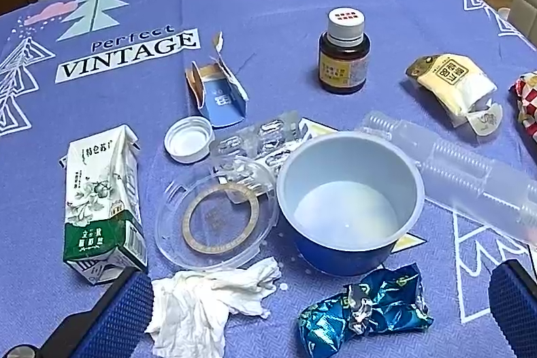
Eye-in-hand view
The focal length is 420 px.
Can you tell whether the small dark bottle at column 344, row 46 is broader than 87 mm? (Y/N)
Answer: N
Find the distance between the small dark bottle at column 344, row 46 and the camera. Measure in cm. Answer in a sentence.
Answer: From where the picture was taken, the small dark bottle at column 344, row 46 is about 34.3 cm away.
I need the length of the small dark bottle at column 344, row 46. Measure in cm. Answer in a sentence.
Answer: Measured end to end, the small dark bottle at column 344, row 46 is approximately 7.5 cm.
